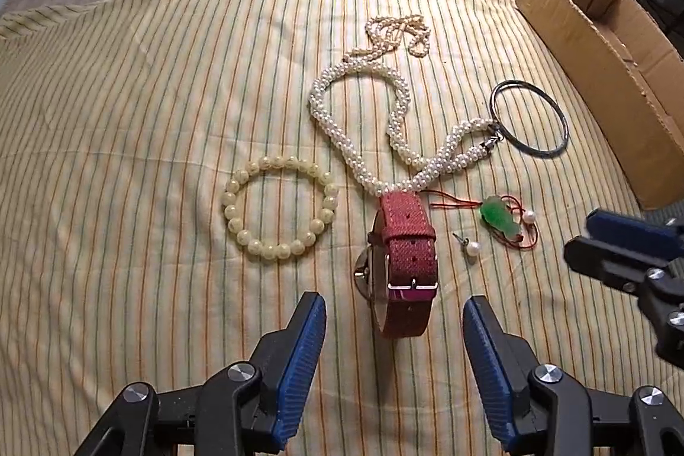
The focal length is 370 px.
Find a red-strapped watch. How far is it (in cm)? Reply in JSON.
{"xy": [397, 271], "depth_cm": 13.5}
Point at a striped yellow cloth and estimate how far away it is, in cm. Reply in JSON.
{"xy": [78, 265], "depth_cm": 14.2}
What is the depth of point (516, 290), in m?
0.200
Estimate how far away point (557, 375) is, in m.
0.068
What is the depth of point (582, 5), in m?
0.346
